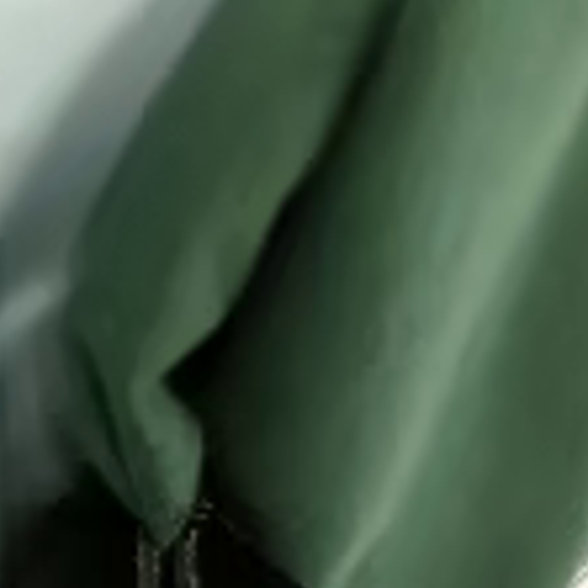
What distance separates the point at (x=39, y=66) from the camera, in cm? 16.0 centimeters
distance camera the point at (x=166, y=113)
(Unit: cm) 17.9 centimeters
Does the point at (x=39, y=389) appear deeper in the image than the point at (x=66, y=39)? yes
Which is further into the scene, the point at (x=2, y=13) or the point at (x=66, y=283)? the point at (x=66, y=283)
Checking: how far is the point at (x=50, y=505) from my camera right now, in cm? 20.3 centimeters
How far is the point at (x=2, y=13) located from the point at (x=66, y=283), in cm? 4.4 centimeters
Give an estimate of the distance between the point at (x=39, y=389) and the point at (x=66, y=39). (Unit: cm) 5.4 centimeters
